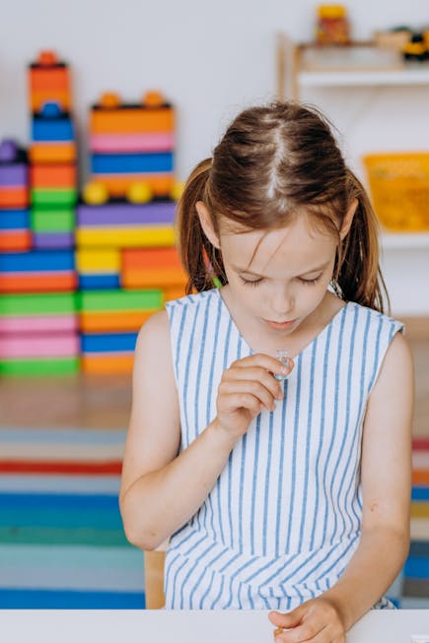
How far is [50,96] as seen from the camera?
139 inches

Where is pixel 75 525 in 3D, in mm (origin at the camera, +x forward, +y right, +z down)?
(2692, -269, 395)

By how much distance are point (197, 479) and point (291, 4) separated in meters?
2.46

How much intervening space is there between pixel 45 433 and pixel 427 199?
1086mm

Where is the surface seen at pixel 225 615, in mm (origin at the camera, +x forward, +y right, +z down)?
(1194, 9, 254)

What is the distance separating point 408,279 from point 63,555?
1.61 meters

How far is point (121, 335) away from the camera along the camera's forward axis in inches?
142

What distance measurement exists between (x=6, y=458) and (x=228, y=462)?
1667 mm

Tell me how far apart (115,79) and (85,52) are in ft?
0.34

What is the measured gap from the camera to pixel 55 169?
3490mm

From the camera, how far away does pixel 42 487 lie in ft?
9.41

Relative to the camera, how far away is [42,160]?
3.50 meters

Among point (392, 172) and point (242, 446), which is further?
point (392, 172)

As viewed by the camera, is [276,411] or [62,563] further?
[62,563]

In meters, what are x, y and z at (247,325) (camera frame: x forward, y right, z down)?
(1.49, 0.03, 0.00)

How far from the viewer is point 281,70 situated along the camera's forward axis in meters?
3.62

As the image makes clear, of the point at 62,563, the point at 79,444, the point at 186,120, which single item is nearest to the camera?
the point at 62,563

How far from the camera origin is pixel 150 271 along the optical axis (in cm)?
355

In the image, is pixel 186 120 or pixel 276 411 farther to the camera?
pixel 186 120

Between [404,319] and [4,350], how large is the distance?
3.65 ft

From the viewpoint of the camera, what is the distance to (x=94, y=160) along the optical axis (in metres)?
3.56

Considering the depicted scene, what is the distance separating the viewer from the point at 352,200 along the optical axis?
1.35 m

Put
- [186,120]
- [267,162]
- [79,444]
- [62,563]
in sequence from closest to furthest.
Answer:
1. [267,162]
2. [62,563]
3. [79,444]
4. [186,120]
